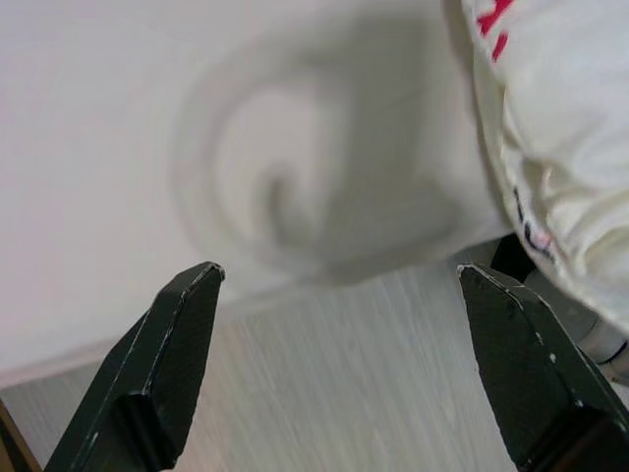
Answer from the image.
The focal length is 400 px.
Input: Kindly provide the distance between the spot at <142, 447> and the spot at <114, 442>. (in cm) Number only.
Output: 0.9
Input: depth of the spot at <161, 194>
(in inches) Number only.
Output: 9.8
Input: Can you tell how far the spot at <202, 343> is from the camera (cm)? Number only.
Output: 9.3
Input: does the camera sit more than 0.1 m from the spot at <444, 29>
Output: yes
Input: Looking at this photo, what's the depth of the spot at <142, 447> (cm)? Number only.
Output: 7.0
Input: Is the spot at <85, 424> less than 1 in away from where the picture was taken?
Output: no
